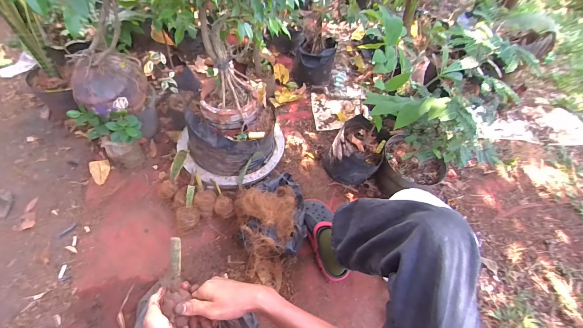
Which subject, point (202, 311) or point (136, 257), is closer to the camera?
point (202, 311)

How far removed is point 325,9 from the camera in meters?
1.130

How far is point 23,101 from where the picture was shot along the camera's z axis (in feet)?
3.867

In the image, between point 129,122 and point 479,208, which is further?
point 479,208

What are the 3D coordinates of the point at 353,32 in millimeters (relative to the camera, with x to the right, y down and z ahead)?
(348, -733, 1615)

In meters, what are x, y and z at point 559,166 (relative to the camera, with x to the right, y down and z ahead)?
(1.082, 0.010, 1.169)

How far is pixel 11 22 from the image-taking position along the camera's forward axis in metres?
0.915

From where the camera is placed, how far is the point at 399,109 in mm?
735

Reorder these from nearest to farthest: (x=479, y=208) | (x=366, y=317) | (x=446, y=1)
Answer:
(x=366, y=317), (x=479, y=208), (x=446, y=1)

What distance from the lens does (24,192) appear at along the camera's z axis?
93.3 centimetres

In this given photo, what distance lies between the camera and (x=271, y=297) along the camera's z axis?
0.469m

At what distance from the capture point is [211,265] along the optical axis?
2.853 feet

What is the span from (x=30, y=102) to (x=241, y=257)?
110.2 centimetres

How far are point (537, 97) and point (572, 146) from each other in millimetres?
306

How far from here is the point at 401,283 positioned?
0.468 m

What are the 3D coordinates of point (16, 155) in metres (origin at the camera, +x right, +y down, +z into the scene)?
(-0.972, -0.030, 1.021)

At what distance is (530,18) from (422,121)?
5.094 feet

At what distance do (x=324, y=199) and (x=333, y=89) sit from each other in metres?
0.601

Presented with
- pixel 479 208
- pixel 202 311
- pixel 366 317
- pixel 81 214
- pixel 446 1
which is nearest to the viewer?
pixel 202 311

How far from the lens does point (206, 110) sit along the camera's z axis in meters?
0.841

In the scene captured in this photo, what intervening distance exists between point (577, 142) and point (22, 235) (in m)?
2.070

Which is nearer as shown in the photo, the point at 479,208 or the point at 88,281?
the point at 88,281

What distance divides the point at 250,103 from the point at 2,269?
83.3 cm
